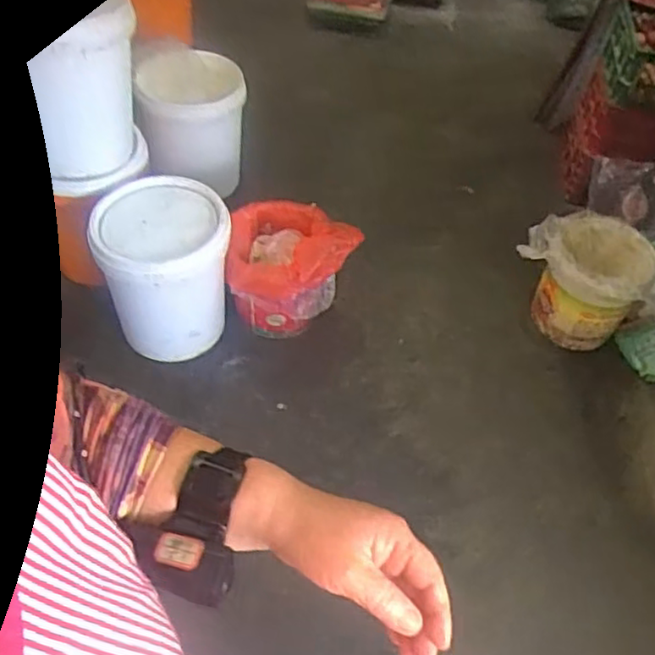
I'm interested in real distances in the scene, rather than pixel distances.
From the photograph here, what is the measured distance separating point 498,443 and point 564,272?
0.464 m

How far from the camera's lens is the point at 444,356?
5.955ft

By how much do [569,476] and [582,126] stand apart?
1.239 m

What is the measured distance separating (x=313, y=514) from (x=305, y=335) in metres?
1.351

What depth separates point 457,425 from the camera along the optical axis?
1603mm

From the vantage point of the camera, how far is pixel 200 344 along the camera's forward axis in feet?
5.425

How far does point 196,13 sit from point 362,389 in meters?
1.621

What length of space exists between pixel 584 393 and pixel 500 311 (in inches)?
12.07

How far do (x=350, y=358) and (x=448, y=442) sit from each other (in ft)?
1.073

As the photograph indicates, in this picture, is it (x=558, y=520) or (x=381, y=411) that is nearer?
(x=558, y=520)

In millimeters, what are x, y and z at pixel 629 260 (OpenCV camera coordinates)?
(778, -174, 1743)

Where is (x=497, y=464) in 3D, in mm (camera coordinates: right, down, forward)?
(388, 312, 1543)

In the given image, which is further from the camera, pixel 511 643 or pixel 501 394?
pixel 501 394

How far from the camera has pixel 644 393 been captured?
5.887ft

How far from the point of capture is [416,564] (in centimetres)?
42.9

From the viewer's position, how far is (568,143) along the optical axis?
88.05 inches

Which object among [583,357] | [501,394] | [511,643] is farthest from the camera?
[583,357]

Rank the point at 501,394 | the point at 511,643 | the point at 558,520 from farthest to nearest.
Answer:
the point at 501,394, the point at 558,520, the point at 511,643

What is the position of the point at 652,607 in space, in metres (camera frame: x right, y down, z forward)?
(0.688, 0.593, 1.433)

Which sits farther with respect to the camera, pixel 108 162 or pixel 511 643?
pixel 108 162

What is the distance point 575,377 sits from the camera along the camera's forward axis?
1.839 metres

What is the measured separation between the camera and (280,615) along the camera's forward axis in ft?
4.221

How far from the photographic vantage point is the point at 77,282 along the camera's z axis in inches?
72.67
